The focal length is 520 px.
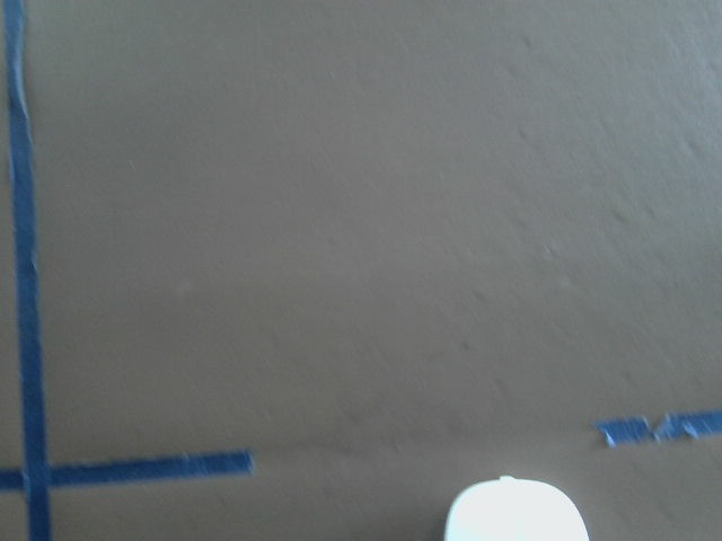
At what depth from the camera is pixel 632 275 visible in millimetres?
222

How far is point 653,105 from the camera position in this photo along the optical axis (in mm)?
225

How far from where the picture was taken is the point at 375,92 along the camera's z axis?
22.7 centimetres

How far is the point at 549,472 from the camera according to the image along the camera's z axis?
219mm

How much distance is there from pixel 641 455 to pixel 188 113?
24.1 centimetres

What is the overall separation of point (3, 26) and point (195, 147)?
10.3 centimetres

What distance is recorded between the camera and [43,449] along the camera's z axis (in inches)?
8.77

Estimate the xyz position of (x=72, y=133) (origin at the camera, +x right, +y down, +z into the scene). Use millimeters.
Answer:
(-126, -61, 229)

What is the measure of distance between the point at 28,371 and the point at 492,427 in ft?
0.65

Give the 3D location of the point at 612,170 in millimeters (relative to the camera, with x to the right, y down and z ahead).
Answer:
(107, -44, 224)

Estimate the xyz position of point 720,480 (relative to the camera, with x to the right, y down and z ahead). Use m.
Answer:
(0.150, 0.087, 0.218)

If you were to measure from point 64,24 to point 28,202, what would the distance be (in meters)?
0.08

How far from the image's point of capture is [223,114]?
0.23 metres

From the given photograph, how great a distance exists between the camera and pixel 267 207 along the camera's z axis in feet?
0.74

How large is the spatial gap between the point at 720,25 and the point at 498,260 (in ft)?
0.46

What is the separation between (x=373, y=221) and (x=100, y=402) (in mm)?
140

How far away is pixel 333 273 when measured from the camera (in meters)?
0.22

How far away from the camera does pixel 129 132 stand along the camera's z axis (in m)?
0.23
